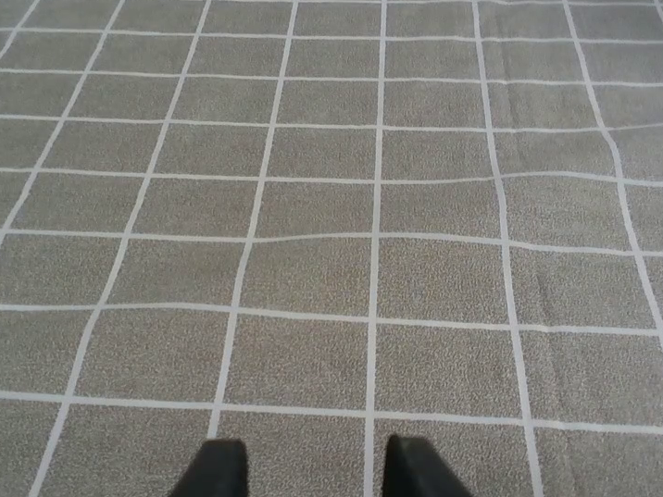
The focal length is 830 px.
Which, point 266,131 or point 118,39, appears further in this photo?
point 118,39

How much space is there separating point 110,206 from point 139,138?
47 millimetres

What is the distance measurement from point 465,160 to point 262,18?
154 mm

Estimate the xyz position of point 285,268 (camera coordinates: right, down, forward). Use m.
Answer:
(-0.017, 0.007, 0.304)

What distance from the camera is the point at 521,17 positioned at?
0.442 m

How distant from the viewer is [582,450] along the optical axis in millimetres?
249

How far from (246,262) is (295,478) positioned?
93 millimetres

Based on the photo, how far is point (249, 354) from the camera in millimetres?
274

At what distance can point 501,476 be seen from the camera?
0.792 ft

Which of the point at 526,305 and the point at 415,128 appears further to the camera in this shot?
the point at 415,128

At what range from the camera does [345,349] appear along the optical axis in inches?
10.87

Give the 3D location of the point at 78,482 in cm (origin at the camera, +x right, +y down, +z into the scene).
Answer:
(-7.4, 6.8, 23.8)

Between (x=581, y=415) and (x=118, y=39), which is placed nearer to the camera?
(x=581, y=415)

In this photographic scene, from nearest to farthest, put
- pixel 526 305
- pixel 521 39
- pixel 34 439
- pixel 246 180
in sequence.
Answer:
pixel 34 439, pixel 526 305, pixel 246 180, pixel 521 39

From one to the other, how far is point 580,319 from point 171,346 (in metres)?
0.137

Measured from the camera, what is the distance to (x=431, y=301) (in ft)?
0.960

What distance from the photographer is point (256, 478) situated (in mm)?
240

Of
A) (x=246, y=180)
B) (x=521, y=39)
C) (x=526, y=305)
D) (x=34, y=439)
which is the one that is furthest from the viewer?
(x=521, y=39)

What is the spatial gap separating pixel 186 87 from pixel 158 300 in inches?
5.49

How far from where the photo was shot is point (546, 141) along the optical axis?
0.362 m

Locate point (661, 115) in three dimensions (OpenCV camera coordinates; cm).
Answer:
(14.3, -5.8, 37.6)

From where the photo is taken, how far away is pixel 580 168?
34.8 centimetres

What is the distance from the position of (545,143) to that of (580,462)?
15.7 cm
